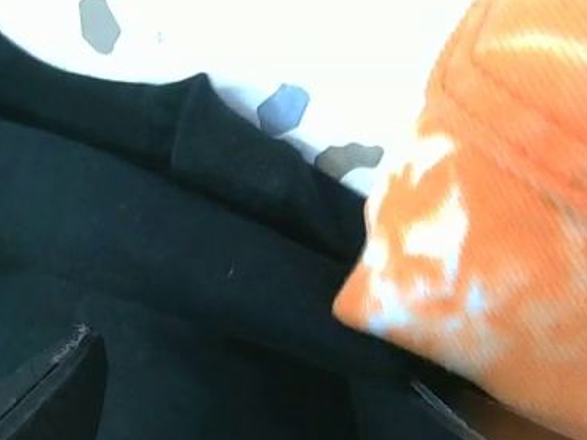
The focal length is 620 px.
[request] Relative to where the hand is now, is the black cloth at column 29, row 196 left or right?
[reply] Left.
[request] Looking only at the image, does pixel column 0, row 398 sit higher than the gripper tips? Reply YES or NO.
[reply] NO.
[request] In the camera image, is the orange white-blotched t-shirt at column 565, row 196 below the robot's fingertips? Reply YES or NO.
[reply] NO.
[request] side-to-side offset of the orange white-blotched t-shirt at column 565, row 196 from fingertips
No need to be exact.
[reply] Right: 4 centimeters.
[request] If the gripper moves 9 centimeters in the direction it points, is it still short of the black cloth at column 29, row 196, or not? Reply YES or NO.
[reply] NO.
